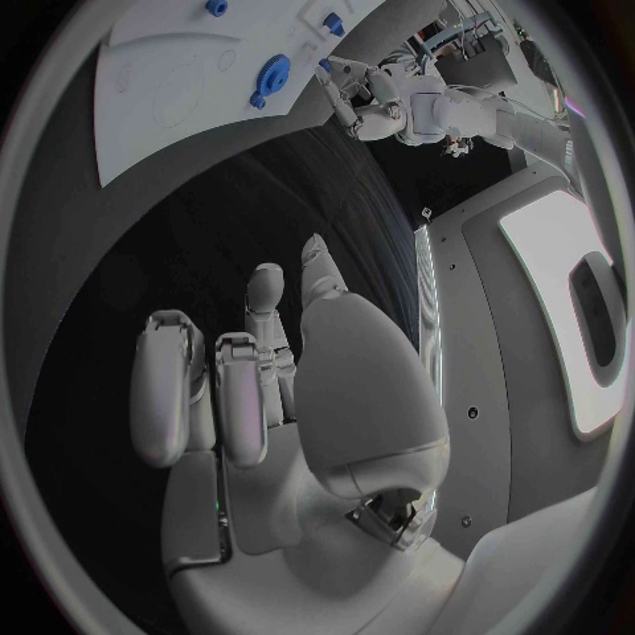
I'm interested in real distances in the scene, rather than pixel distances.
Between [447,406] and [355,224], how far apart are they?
1.53 metres

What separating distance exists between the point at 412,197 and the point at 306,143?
7.802ft

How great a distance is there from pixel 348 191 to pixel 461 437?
1890mm

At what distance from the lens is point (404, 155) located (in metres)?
2.06

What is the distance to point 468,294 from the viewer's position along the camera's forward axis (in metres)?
1.55

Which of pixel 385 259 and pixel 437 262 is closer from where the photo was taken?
pixel 385 259

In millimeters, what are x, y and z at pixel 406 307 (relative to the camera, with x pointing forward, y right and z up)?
(1731, 999, 75)

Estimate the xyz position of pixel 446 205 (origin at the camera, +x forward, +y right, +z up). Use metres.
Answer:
(2.333, 2.320, 1.538)

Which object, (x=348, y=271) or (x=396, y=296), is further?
(x=396, y=296)

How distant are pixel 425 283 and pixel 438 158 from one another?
1631mm

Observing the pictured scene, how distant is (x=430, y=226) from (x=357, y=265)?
2.50 meters

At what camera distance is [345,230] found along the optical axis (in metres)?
1.10

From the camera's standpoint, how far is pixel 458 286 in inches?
67.27

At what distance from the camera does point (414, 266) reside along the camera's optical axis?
237.4 cm

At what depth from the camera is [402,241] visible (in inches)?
82.69

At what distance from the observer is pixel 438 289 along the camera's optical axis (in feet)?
6.43

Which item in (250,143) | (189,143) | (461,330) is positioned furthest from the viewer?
(461,330)

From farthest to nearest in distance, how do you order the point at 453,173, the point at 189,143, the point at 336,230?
the point at 453,173 > the point at 336,230 > the point at 189,143

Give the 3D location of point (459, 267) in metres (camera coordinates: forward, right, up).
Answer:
(1.783, 1.884, 0.498)

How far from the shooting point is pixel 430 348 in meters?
1.71

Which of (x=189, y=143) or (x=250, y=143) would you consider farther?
(x=250, y=143)

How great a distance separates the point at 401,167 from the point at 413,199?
50.6cm

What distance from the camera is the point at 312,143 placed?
3.389 feet
